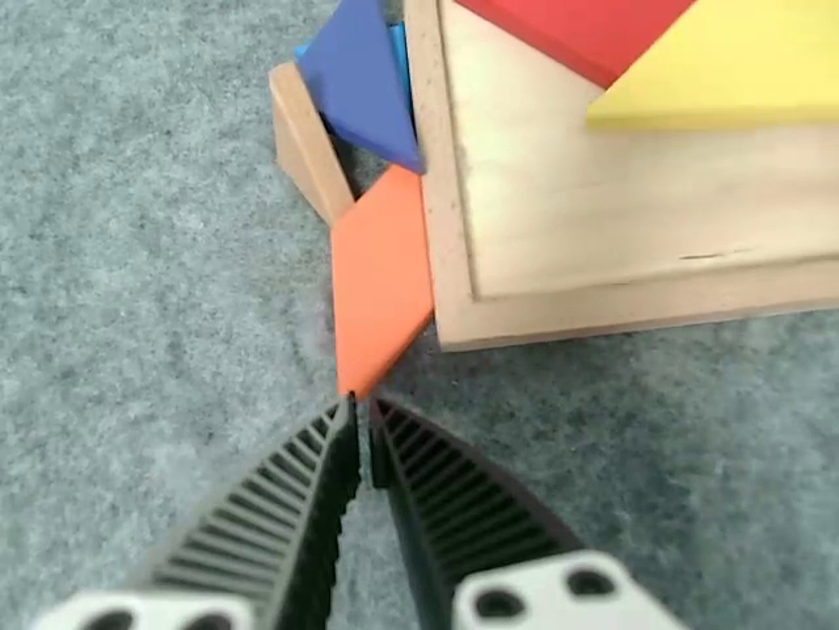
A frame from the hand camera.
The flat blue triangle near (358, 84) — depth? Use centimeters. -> 15.0 centimeters
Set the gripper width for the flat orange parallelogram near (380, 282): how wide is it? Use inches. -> 0.9 inches
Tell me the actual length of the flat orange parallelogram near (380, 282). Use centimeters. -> 4.7 centimeters
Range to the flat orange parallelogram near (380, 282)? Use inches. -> 5.5 inches
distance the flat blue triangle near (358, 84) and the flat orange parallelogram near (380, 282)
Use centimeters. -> 5.2 centimeters
